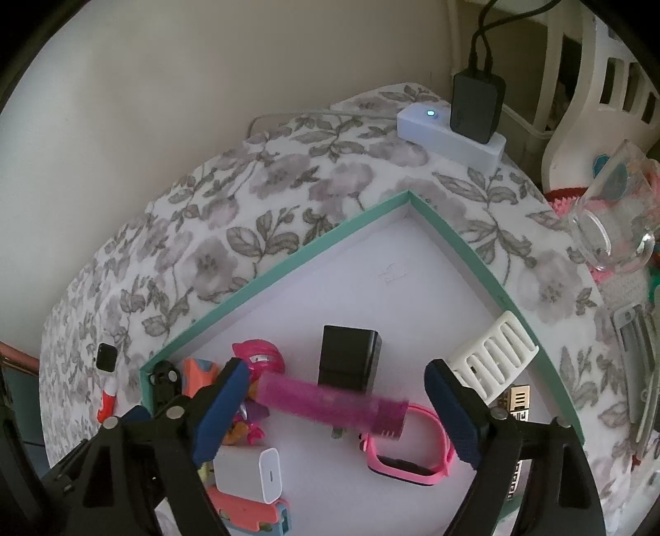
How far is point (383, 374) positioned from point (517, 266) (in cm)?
13.6

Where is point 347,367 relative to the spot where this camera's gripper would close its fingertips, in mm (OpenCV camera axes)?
(6, 4, 1)

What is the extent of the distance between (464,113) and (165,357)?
13.75 inches

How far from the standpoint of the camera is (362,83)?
305 mm

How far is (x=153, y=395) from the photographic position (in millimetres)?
174

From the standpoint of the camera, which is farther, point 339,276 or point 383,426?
point 339,276

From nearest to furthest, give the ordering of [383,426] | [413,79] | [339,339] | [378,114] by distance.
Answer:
1. [383,426]
2. [339,339]
3. [378,114]
4. [413,79]

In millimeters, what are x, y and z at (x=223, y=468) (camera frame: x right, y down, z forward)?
(-78, 126, 134)

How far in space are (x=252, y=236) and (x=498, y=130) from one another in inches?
14.53

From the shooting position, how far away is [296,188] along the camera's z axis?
0.245 meters

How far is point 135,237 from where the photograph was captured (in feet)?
1.036

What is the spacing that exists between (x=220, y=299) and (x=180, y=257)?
0.097m

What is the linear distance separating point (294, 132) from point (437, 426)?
359 millimetres

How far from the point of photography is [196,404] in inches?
2.83

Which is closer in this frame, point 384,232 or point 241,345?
point 241,345

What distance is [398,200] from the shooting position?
0.588 ft

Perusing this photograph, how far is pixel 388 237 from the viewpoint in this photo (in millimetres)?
197

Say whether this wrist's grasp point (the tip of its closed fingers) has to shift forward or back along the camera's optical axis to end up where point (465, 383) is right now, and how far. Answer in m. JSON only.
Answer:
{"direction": "back", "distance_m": 0.023}

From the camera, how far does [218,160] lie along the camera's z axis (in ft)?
1.041

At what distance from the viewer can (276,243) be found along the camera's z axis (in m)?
0.225

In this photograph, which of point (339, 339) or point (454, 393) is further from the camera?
point (339, 339)

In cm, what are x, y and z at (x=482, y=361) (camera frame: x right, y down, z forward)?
(7.4, 3.5, 10.8)

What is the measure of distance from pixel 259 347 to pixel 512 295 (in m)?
0.186

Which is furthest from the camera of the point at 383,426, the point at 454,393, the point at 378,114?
the point at 378,114

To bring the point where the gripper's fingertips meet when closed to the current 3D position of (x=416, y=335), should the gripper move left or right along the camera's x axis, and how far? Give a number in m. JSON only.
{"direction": "right", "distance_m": 0.055}

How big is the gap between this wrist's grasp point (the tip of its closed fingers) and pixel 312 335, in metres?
0.057

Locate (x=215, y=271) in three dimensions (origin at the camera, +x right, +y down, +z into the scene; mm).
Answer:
(-118, -19, 232)
